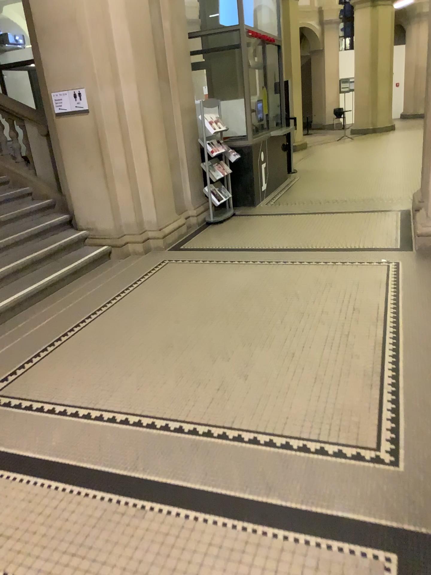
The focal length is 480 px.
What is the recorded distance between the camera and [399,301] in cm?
362

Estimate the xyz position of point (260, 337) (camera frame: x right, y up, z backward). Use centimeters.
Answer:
(32, -39, -331)

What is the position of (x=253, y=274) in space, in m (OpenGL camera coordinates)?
(0.37, 0.07, -4.51)

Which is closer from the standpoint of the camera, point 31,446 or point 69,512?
point 69,512

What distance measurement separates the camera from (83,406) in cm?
272

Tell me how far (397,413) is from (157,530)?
1.28m

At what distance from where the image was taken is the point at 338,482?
78.7 inches

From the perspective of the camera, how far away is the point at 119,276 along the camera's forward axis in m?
4.78

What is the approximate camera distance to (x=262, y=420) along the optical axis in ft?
8.02

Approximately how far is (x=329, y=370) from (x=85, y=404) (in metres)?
1.44

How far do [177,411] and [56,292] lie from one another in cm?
240

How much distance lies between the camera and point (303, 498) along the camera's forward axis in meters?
1.94

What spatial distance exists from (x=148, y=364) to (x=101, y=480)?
1.03 meters

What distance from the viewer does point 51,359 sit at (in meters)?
3.30

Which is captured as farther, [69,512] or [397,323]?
[397,323]

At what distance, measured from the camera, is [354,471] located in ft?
6.72

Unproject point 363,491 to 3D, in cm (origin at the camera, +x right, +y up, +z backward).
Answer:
(61, -86, -194)

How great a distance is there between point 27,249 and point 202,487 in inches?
142

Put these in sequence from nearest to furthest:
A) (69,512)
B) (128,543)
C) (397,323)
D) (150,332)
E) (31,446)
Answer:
1. (128,543)
2. (69,512)
3. (31,446)
4. (397,323)
5. (150,332)

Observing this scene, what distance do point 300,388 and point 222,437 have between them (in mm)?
575

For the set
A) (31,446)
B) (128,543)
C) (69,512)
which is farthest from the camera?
(31,446)

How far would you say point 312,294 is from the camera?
12.9 ft
